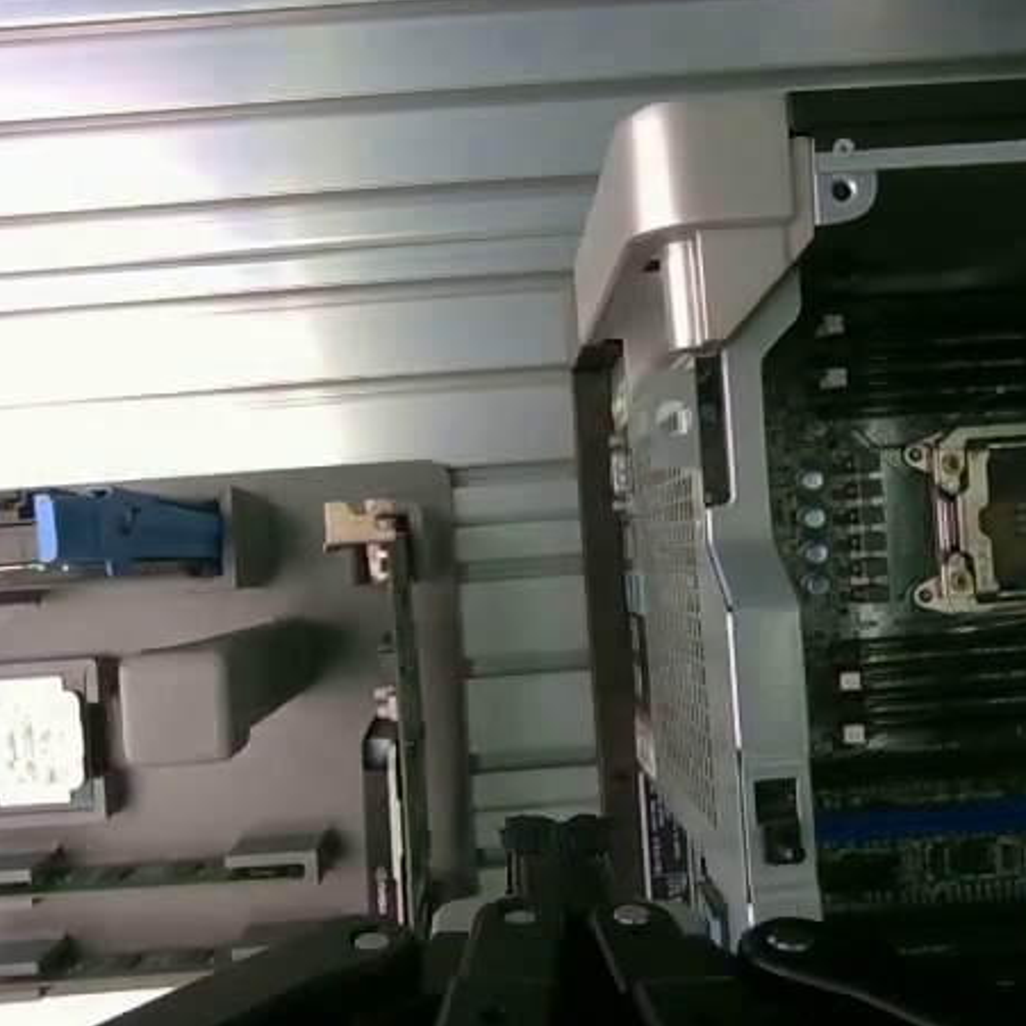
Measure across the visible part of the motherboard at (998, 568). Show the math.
Actual span ≈ 27.5 cm
Opposite edges: (998, 292), (998, 981)
Span in pixels = 981 - 292 = 689 px
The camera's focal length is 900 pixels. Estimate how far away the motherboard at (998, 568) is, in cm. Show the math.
Distance from the camera = focal length * actual span / span in pixels = 900 * 27.5 / 689 = 35.9 cm
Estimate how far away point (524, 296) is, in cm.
37.3
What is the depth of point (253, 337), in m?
0.37
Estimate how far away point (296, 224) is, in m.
0.37
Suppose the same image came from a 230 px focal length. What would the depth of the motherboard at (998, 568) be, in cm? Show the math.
Distance from the camera = focal length * actual span / span in pixels = 230 * 27.5 / 689 = 9.2 cm
